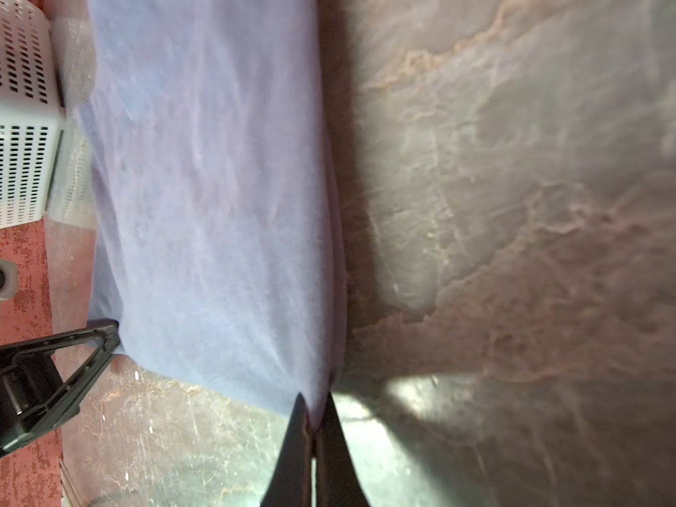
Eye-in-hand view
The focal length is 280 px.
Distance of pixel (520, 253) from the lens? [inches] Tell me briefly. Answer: Approximately 2.8 in.
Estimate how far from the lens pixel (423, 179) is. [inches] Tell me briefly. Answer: Depth: 3.3 in.
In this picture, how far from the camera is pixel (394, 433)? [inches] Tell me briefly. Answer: Depth: 3.7 in.
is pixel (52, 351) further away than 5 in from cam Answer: yes
